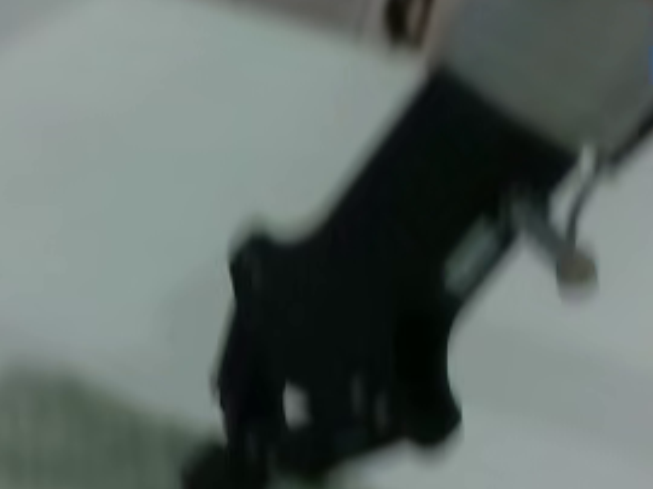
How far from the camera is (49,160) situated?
578 millimetres

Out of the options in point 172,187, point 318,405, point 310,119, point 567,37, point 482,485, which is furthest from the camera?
point 310,119

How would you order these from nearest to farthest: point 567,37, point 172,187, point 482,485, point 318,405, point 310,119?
point 567,37
point 318,405
point 482,485
point 172,187
point 310,119

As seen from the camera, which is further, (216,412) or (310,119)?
(310,119)

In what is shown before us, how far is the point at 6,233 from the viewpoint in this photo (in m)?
0.520

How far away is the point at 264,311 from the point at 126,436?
73mm

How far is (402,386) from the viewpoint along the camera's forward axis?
0.377 meters

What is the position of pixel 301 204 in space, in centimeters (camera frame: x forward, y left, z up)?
(59.4, 1.0, 1.6)

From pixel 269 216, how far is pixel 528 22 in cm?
26.1

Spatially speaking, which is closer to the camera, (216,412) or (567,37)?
(567,37)

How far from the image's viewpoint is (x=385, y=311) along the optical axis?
0.371 meters

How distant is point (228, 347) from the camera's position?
15.82 inches

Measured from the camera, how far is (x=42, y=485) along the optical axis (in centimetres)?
40.0

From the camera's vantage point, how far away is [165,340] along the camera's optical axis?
484mm

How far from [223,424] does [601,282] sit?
0.670ft

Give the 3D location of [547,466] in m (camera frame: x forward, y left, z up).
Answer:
(0.472, -0.068, -0.069)

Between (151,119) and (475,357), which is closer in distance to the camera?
(475,357)

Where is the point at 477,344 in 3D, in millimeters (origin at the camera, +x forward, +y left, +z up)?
(528, -52, -35)

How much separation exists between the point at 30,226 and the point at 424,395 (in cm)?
20.5

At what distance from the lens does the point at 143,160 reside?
1.959ft

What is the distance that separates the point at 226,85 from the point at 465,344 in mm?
216

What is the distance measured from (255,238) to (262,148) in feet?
0.800

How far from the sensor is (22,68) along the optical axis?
65.2 cm
